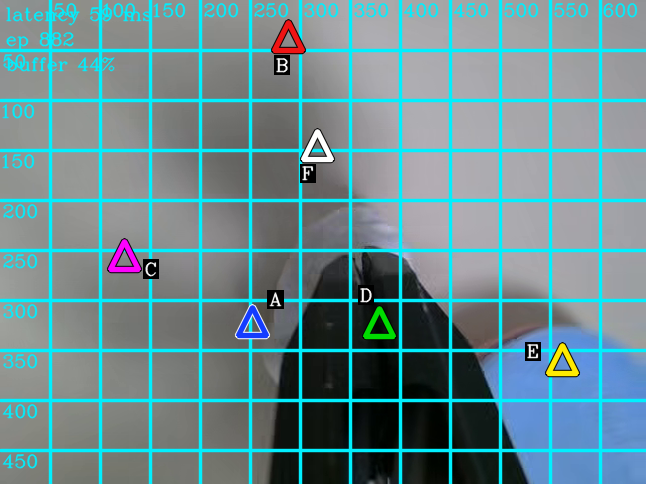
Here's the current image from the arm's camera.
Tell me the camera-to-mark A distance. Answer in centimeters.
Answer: 11.9 cm.
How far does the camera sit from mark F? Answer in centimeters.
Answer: 14.2 cm.
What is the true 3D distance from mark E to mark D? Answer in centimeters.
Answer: 14.4 cm.
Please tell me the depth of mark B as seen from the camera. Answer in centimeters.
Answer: 14.2 cm.
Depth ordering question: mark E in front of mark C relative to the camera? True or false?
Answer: False.
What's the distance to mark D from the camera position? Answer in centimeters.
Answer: 6.7 cm.
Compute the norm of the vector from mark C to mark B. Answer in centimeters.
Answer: 9.5 cm.
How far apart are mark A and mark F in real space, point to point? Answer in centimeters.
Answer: 6.5 cm.
